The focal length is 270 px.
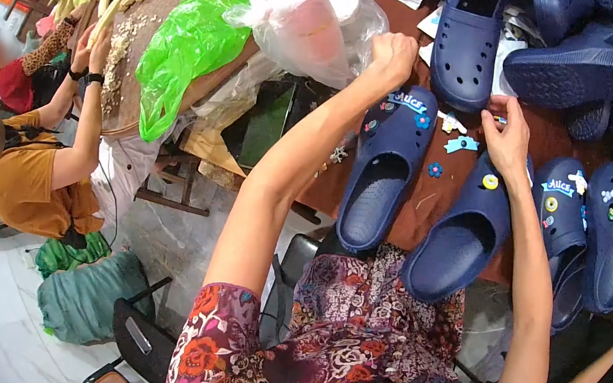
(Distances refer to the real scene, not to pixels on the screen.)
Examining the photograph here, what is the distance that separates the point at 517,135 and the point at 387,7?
38.2 cm

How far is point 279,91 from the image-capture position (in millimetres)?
536

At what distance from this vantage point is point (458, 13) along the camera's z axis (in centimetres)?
31.4

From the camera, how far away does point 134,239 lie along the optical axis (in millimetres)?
1516

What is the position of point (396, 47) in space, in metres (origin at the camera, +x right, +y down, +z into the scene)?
(0.125, -0.211, 0.337)

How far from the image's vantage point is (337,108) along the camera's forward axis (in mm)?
319

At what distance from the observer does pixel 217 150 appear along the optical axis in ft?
1.71

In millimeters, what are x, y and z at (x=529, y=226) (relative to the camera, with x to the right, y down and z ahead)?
(297, 50, 269)

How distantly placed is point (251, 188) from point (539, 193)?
448mm

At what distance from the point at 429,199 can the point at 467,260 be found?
4.83 inches

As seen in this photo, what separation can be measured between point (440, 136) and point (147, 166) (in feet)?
2.82

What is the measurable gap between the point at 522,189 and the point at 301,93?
15.17 inches

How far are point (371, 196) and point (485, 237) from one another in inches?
8.14

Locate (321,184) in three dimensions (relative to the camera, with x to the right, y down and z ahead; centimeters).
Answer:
(2.5, -1.2, 46.8)

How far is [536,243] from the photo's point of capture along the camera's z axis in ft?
0.86

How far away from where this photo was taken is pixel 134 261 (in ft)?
4.82

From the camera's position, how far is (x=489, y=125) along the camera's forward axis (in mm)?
322

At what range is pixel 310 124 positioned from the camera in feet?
1.03
